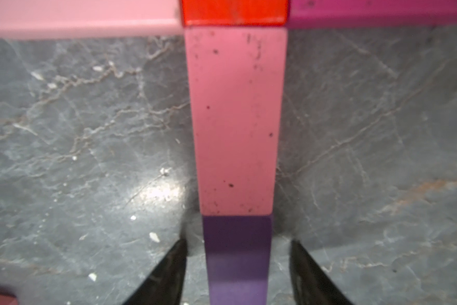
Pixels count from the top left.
(1) the 3d offset from hand to the pink block at <236, 58> in hand frame
Report lengths in inches.
Solution: 0.1 in left, then 3.4 in up, then 0.3 in back
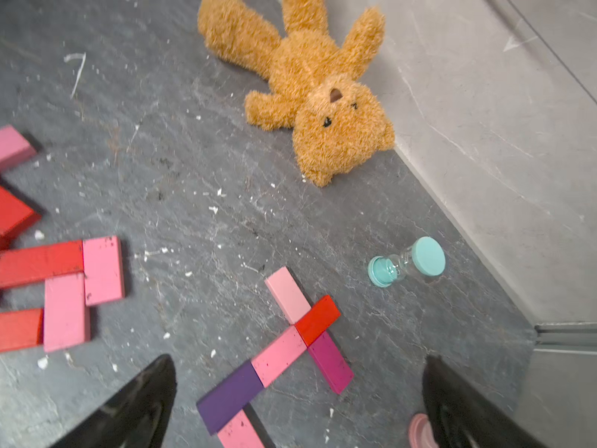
(2) the 3d offset from hand to the purple block at <220, 405> in hand frame
Report lengths in inches.
Solution: 3.2 in left, then 6.6 in down, then 3.3 in forward
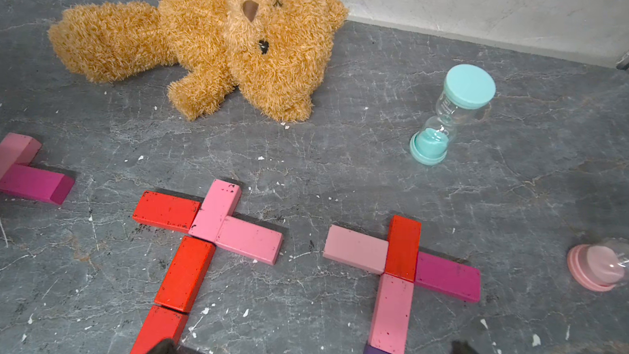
(3) the 3d offset from hand to the teddy bear in hand frame
Report lengths in inches.
Solution: 2.7 in left, then 4.1 in up, then 9.7 in forward
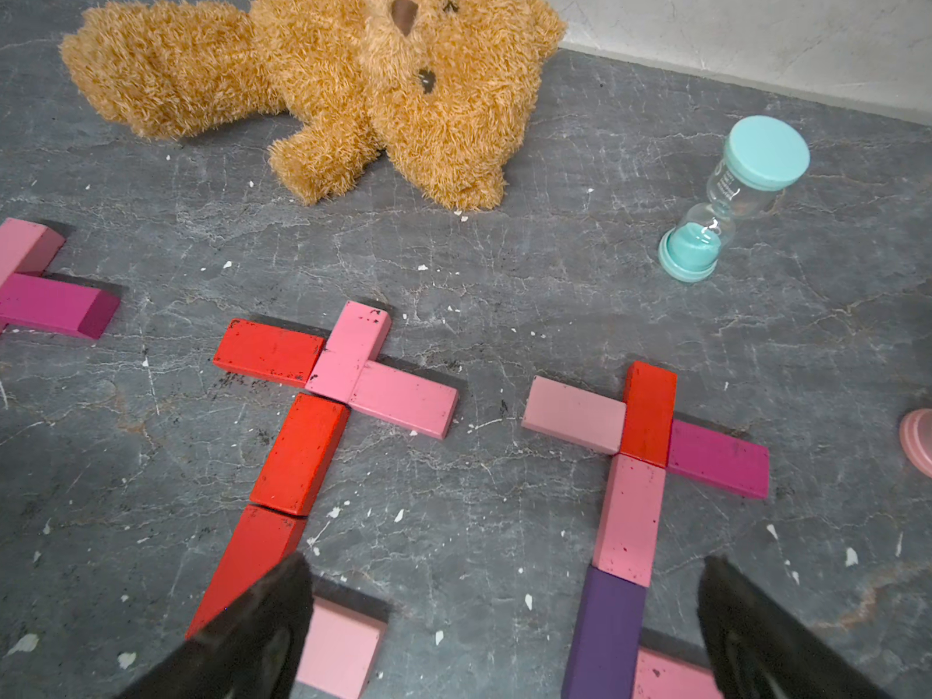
(4) the 3d offset from hand to the purple block at <610, 613> in hand frame
Report lengths in inches.
Solution: 2.0 in right, then 4.6 in down, then 2.5 in forward
